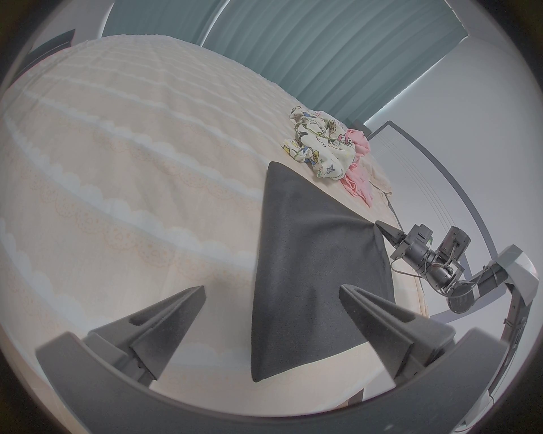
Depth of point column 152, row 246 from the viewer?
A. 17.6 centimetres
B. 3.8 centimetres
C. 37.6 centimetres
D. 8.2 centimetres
D
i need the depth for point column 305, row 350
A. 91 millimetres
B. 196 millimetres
A
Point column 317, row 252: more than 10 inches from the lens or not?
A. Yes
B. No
B
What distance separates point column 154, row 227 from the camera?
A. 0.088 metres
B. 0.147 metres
A
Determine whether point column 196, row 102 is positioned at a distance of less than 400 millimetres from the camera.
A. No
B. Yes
B
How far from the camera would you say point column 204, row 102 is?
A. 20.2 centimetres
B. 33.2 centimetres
A
